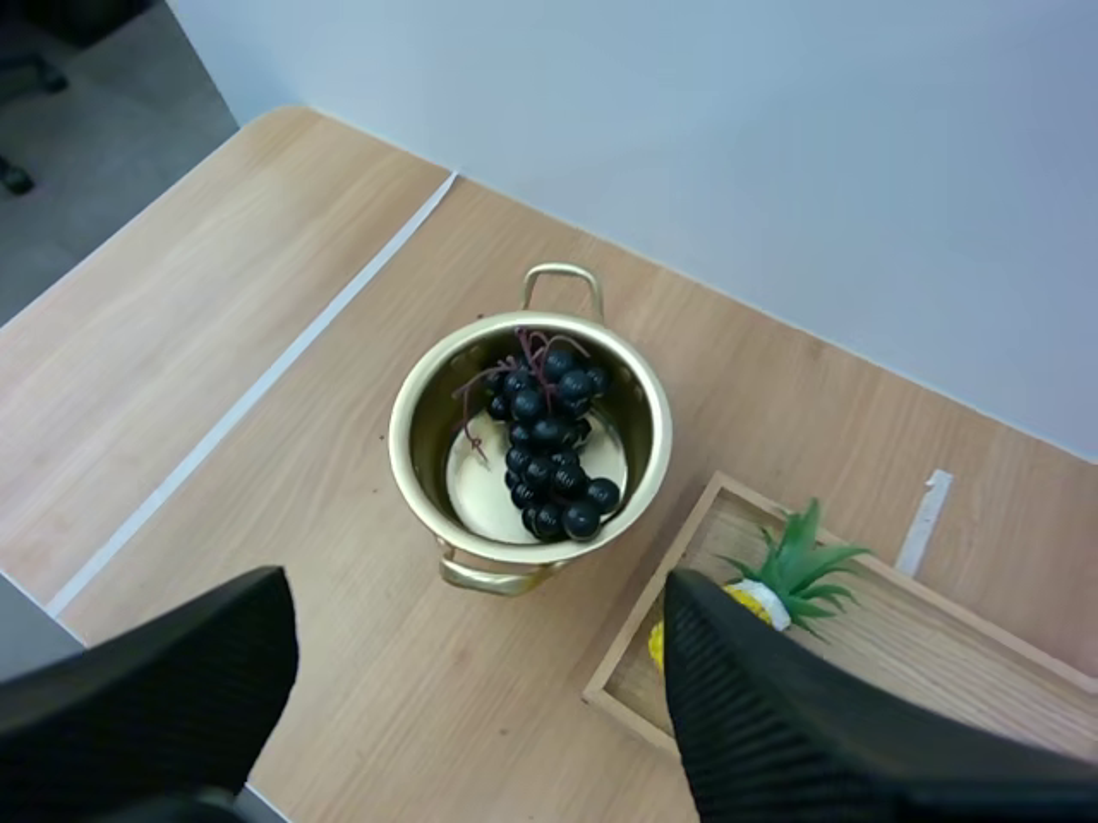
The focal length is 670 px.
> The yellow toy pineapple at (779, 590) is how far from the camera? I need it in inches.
13.9
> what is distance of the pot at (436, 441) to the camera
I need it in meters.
0.437
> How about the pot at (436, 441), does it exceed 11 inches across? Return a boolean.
False
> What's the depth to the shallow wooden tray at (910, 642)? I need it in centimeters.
38.7
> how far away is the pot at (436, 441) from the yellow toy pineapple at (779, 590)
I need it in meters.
0.227
